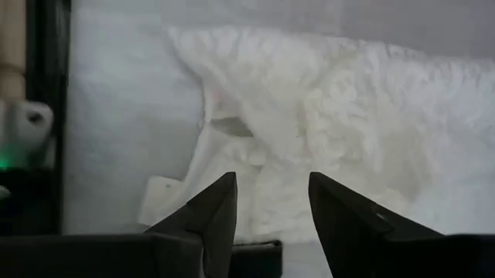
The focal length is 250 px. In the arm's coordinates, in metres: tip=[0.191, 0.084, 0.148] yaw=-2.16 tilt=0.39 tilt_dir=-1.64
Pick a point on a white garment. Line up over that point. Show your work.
White garment: at (366, 112)
Going straight down, the gripper lands at: (210, 139)
Error right in the image ≈ 0.177 m
Error up in the image ≈ 0.025 m
Image right, in the arm's axes = (cos(yaw), sin(yaw)) = (cos(-2.16), sin(-2.16)) = (-0.556, -0.831)
Image up, in the arm's axes = (-sin(yaw), cos(yaw)) = (0.831, -0.556)
Move = error right × image right + error up × image up = 0.177 × (-0.556, -0.831) + 0.025 × (0.831, -0.556) = (-0.078, -0.161) m
New position = tip + move = (0.191, 0.084) + (-0.078, -0.161) = (0.113, -0.077) m
Distance to move = √((-0.078)² + (-0.161)²) = 0.179 m
Already lined up (within 0.02 m)? 0.179 ≥ 0.02, so no
